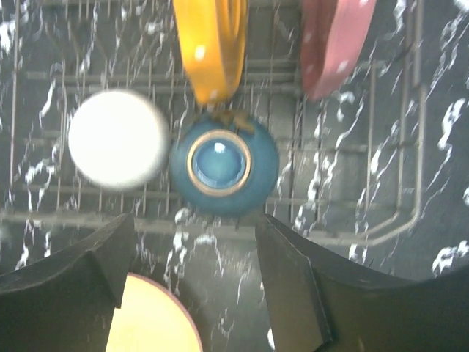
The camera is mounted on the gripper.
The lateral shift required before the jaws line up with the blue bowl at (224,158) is one inch to the right.
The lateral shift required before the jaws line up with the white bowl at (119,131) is three inches to the left.
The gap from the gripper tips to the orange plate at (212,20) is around five inches.
